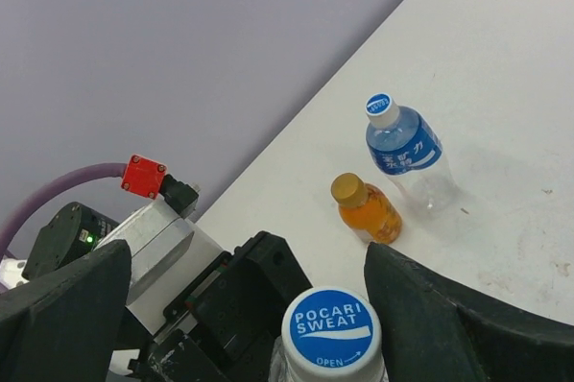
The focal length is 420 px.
Q: Is the blue-and-white cap at (330, 327) too far for the gripper's fingertips, given they can travel 7 cm at most? True or false?
A: false
Q: The blue bottle at (409, 156) is where the blue-and-white cap at (330, 327) needs to go. Does it have to move closer to the camera or farther from the camera?
A: farther
Q: In camera depth, does carrying the blue-and-white cap at (330, 327) to the small orange bottle at (370, 214) take it farther from the lens or closer to the lens?
A: farther
Q: Are the robot's fingers to the left of the small orange bottle at (370, 214)? True or false?
A: true
Q: gripper needs to avoid the blue bottle at (409, 156) — move left or right?
A: left
